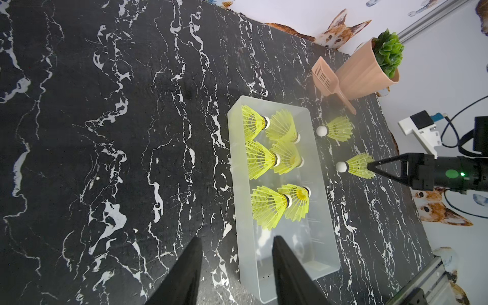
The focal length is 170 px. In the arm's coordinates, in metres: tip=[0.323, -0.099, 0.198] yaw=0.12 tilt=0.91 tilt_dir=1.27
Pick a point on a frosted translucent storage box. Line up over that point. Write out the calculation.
Frosted translucent storage box: at (309, 236)
Going straight down, the gripper lands at: (180, 225)
Error right in the picture ≈ 0.255 m
Error up in the picture ≈ -0.029 m
Picture right, in the arm's axes = (cos(yaw), sin(yaw)) = (cos(0.12), sin(0.12)) = (0.993, 0.120)
Picture up, in the arm's axes = (-sin(yaw), cos(yaw)) = (-0.120, 0.993)
Move = error right × picture right + error up × picture up = 0.255 × (0.993, 0.120) + (-0.029) × (-0.120, 0.993) = (0.257, 0.002) m
New position = tip + move = (0.323, -0.099) + (0.257, 0.002) = (0.580, -0.097) m
Distance to move = √(0.257² + 0.002²) = 0.257 m
Lined up to begin with (within 0.02 m)? 0.257 ≥ 0.02, so no
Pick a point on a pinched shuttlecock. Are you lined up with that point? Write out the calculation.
Pinched shuttlecock: at (354, 165)
Going straight down, the gripper lands at: (180, 225)
Error right in the picture ≈ 0.400 m
Error up in the picture ≈ 0.117 m
Picture right, in the arm's axes = (cos(yaw), sin(yaw)) = (cos(0.12), sin(0.12)) = (0.993, 0.120)
Picture up, in the arm's axes = (-sin(yaw), cos(yaw)) = (-0.120, 0.993)
Move = error right × picture right + error up × picture up = 0.400 × (0.993, 0.120) + 0.117 × (-0.120, 0.993) = (0.383, 0.164) m
New position = tip + move = (0.323, -0.099) + (0.383, 0.164) = (0.706, 0.065) m
Distance to move = √(0.383² + 0.164²) = 0.417 m
Lined up (within 0.02 m)? 0.417 ≥ 0.02, so no
